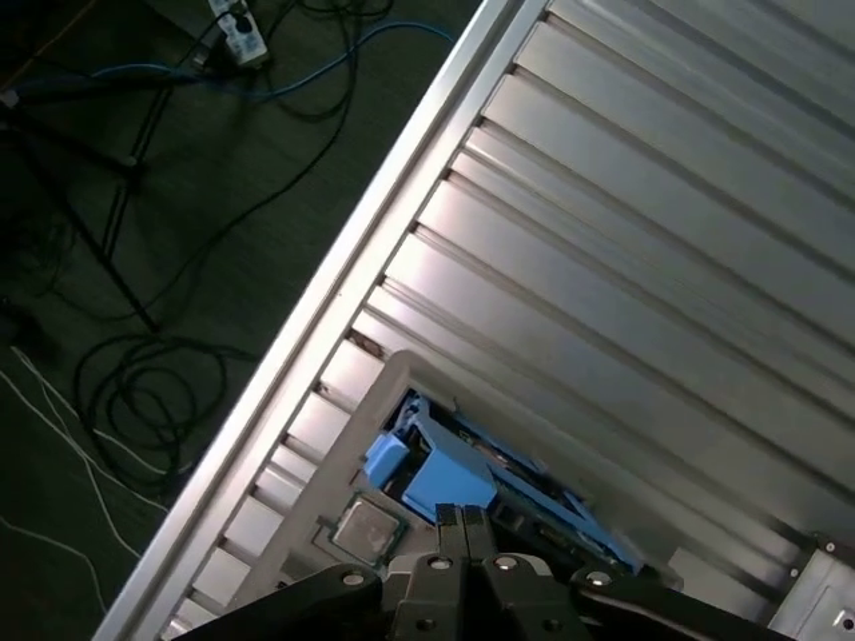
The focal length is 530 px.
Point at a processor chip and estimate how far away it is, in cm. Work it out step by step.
Position in the image: (369, 530)
Edges: (342, 517), (391, 546)
Size in the image = √((391 - 342)² + (546 - 517)²) = 57 px
Real size ≈ 3.5 cm
Distance = focal length · real size / size in the image = 530 · 3.5 / 57 = 32.5 cm
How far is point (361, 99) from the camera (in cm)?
117.2
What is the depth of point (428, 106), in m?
0.34
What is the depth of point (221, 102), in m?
1.18
